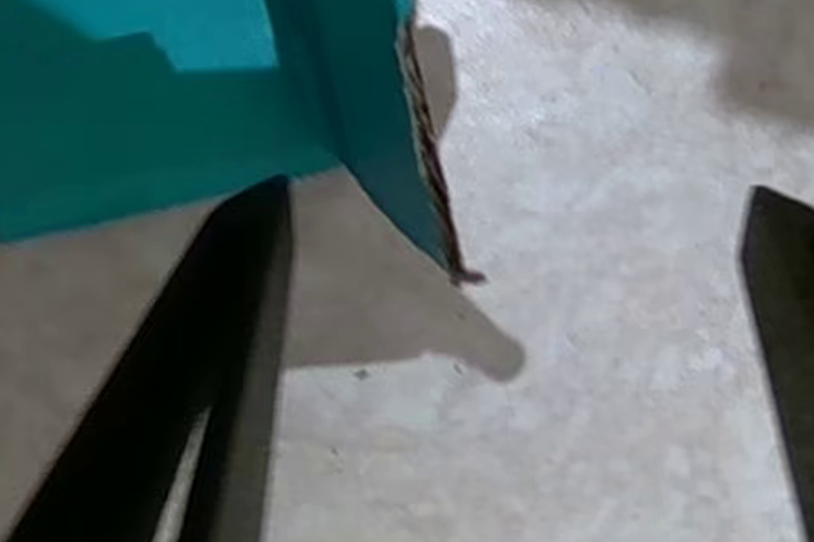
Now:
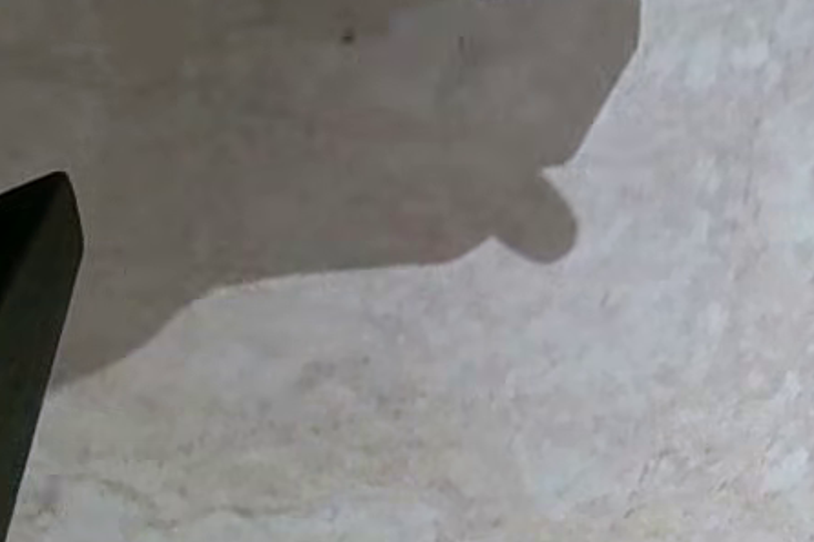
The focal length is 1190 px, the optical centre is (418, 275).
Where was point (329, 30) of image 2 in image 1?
[345, 368]
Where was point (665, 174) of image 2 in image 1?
[642, 462]
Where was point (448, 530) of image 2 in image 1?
out of view
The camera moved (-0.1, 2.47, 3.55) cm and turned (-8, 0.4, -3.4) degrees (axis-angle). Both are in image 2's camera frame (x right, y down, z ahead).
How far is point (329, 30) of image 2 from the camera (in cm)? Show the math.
In image 1: (345, 368)
Lens distortion: small
Corrected for the turn = (345, 368) rotated by (8, -0.4, 3.4) degrees = (336, 197)
Shift in y = 197 - 30 = 167 px
Pixels from centre = 197 - 275 = -78 px
Depth = (focal length * move down - pixels from centre * move ahead) / shift = (1190 * 2.47 - (-78) * 3.55) / 167 = (2939.3 - (-276.9)) / 167 = 3216.2 / 167 = 19.3 cm
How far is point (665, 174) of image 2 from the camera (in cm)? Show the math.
In image 1: (642, 462)
Lens distortion: small
Corrected for the turn = (642, 462) rotated by (8, -0.4, 3.4) degrees = (624, 307)
Shift in y = 307 - 174 = 133 px
Pixels from centre = 307 - 275 = 32 px
Depth = (focal length * move down - pixels from centre * move ahead) / shift = (1190 * 2.47 - 32 * 3.55) / 133 = (2939.3 - 113.6) / 133 = 2825.7 / 133 = 21.2 cm
